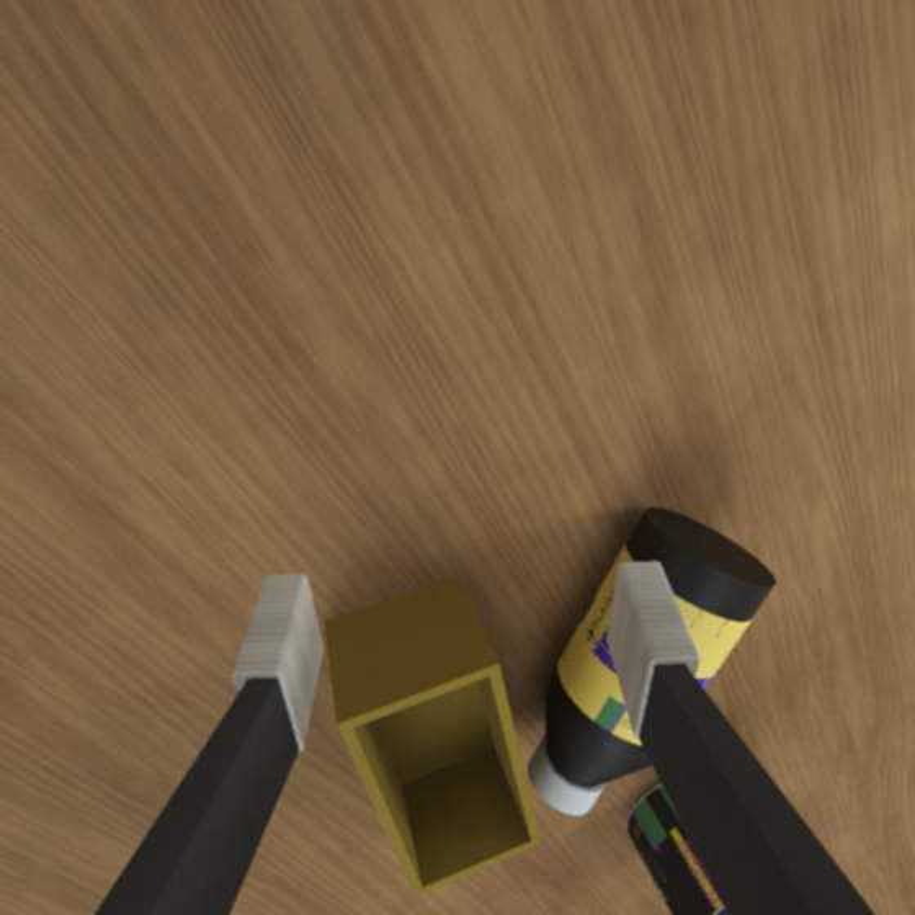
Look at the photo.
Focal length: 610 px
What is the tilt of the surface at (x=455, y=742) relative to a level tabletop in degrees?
0

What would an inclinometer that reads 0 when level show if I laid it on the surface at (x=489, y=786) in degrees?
90

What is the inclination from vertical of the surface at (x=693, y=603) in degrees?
55

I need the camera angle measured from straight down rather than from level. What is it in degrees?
30

